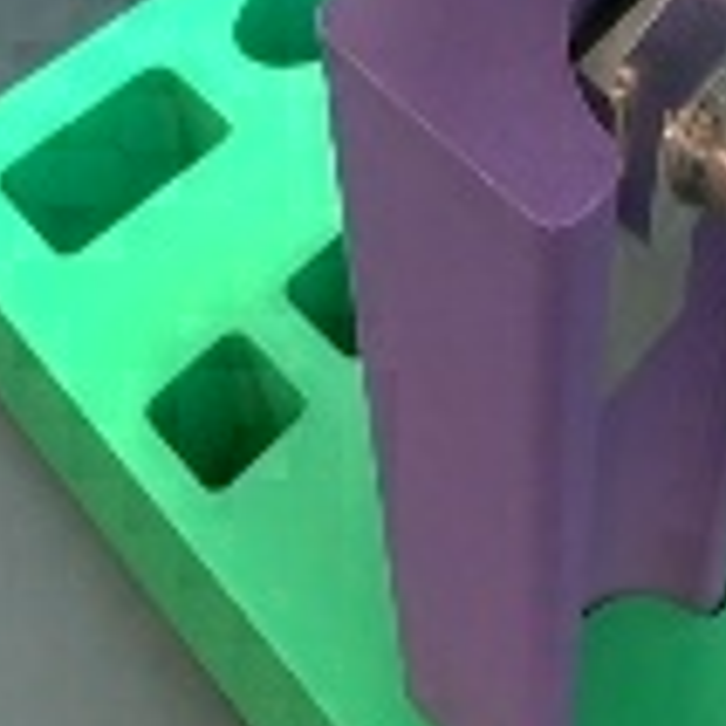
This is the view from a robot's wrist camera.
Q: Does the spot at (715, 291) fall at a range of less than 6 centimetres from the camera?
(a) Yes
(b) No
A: b
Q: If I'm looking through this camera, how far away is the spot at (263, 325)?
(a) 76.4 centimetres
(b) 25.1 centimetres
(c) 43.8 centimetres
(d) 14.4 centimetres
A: b
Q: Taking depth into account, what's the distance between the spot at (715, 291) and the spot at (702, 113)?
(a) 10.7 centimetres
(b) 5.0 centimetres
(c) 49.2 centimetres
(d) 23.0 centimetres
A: b
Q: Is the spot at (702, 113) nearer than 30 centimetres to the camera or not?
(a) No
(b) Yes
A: b
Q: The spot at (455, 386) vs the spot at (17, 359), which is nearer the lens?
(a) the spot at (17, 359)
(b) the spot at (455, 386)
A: b
